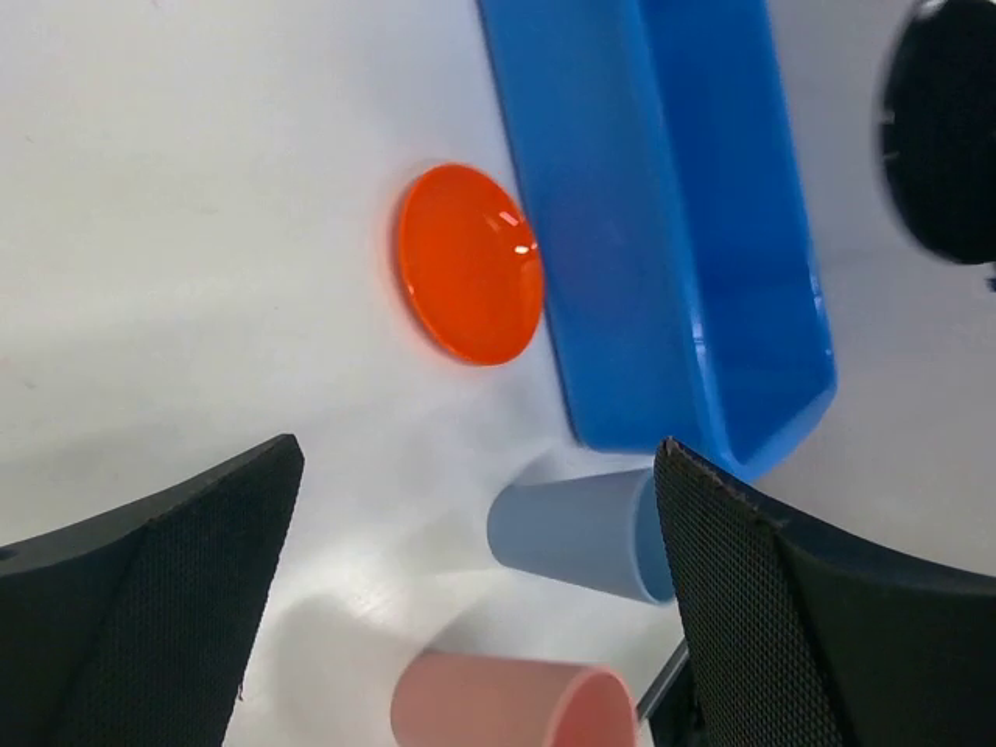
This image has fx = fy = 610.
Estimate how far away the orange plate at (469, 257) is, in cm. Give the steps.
Real size ~ 14.8 cm
Edges: (449, 165), (489, 364)
Apparent size = sqrt((489 - 449)**2 + (364 - 165)**2) = 203 px
Distance = focal length * real size / apparent size = 610 * 14.8 / 203 = 44.5 cm
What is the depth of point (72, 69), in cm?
28.2
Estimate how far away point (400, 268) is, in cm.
41.8
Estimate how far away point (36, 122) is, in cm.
26.9
